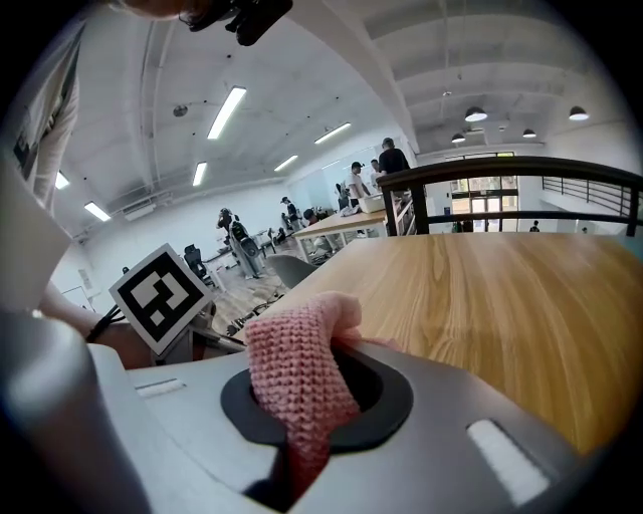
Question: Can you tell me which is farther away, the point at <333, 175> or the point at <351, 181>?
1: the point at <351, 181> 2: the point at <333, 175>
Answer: 2

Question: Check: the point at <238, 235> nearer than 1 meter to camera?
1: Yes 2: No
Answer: 2

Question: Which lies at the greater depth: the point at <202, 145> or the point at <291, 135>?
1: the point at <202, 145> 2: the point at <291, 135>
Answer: 2

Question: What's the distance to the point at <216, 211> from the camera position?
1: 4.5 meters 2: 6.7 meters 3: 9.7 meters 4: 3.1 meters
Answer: 1

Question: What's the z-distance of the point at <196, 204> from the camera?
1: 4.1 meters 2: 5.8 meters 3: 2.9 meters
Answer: 1

